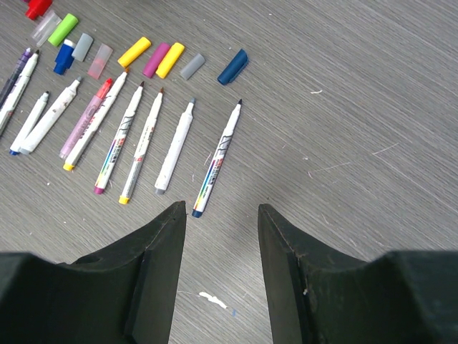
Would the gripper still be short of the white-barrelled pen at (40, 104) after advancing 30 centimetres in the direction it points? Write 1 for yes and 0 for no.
0
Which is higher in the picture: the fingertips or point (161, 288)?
In the picture, the fingertips appear higher than point (161, 288).
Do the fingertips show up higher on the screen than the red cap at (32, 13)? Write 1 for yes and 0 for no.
0.
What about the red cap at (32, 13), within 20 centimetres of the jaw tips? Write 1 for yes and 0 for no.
0
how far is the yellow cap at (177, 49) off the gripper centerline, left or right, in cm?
About 5.1 centimetres to the left, I think.
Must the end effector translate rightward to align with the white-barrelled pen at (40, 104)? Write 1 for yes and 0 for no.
0
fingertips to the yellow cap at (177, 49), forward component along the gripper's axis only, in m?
0.221 metres more.
